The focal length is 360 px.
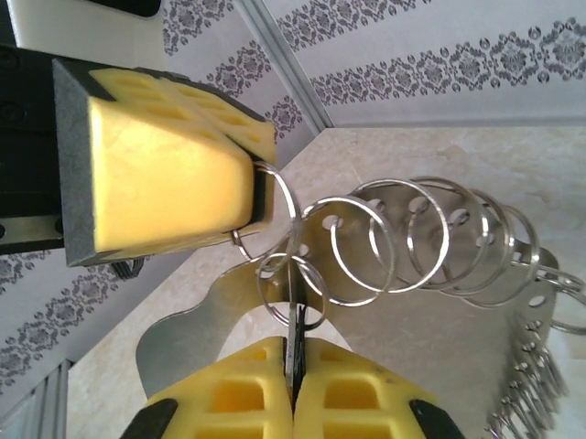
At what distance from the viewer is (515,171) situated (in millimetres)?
405

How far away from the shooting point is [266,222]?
3.32 inches

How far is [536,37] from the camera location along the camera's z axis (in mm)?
406

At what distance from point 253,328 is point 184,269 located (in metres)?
0.285

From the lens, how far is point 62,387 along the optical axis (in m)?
0.615

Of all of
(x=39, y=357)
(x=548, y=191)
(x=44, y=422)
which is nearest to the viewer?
(x=548, y=191)

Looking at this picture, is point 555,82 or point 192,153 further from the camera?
point 555,82

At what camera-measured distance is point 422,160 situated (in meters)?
0.519

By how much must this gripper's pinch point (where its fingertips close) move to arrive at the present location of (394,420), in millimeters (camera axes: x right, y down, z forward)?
(16, -3, -36)

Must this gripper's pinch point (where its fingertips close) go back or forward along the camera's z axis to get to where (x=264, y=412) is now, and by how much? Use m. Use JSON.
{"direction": "back", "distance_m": 0.033}

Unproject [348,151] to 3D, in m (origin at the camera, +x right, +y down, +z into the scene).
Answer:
(0.103, -0.134, 0.672)

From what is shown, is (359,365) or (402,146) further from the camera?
(402,146)

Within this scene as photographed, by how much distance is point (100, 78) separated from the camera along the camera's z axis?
92mm

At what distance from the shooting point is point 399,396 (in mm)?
64

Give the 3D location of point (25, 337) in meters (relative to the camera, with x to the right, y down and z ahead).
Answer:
(-0.487, 0.207, 0.648)

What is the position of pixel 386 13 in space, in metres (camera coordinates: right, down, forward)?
(0.138, -0.311, 0.527)

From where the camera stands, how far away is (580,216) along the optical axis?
0.322 metres

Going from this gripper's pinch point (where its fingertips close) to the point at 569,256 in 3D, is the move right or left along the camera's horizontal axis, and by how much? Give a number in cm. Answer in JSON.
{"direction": "right", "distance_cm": 23.3}

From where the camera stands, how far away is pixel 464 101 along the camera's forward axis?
53.6 cm

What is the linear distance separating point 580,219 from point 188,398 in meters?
0.378

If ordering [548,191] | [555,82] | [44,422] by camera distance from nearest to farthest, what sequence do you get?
[548,191] → [555,82] → [44,422]

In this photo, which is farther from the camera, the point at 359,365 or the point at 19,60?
the point at 19,60

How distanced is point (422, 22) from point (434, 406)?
55.7 cm

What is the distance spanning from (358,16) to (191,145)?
598 mm

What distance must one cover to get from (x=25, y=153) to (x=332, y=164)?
0.585 m

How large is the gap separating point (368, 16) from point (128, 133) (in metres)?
0.590

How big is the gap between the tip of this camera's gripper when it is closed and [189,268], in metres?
0.625
